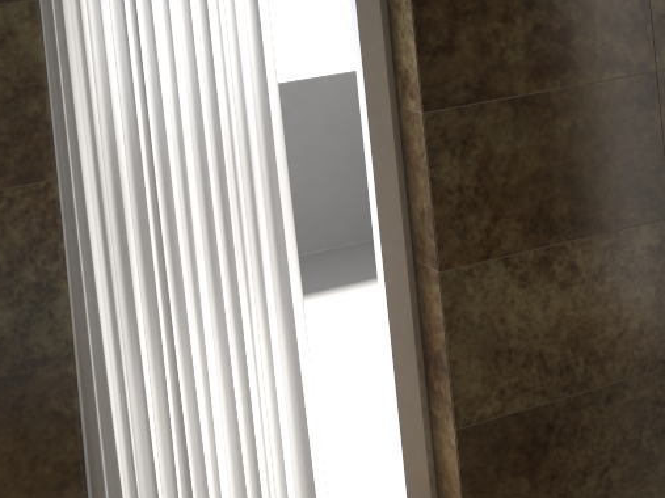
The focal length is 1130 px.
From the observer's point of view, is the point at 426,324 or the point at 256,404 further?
the point at 426,324

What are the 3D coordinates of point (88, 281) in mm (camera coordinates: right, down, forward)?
(-473, 61, 2275)

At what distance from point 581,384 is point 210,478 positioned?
916 millimetres

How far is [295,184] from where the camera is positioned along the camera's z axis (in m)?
5.27

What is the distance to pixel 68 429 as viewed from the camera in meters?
2.38

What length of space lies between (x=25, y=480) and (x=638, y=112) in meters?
1.58

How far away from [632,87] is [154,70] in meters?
1.19

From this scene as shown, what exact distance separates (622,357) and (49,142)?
147cm

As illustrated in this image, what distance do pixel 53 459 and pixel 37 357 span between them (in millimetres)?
205

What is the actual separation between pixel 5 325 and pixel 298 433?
2.12 ft

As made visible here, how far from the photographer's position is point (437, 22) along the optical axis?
8.20ft

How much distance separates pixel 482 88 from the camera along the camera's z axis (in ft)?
8.47

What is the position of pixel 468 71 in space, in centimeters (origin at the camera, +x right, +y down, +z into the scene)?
(31, -39, 256)

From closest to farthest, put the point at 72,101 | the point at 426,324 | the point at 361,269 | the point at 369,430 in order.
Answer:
the point at 72,101, the point at 426,324, the point at 369,430, the point at 361,269

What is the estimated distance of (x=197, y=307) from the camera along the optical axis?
2398 mm

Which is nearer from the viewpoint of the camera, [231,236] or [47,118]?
[47,118]

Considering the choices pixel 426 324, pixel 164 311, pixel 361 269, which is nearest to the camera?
pixel 164 311

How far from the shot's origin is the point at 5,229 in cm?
224

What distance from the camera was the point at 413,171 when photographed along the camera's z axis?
8.66 feet

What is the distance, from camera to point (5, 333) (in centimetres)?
229

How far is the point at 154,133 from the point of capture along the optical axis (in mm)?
2281

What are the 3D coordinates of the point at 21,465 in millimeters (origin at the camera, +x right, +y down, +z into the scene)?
(-605, 407, 2365)

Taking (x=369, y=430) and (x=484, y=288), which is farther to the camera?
(x=369, y=430)
